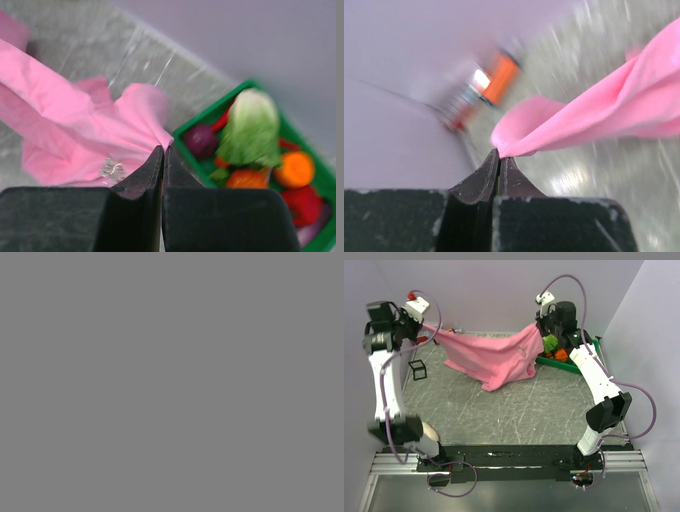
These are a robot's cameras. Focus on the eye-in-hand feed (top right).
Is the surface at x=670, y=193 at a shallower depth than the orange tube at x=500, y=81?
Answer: yes
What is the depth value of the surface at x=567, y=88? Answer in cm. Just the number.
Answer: 52
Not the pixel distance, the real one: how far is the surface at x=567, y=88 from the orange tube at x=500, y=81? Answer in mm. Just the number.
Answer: 167
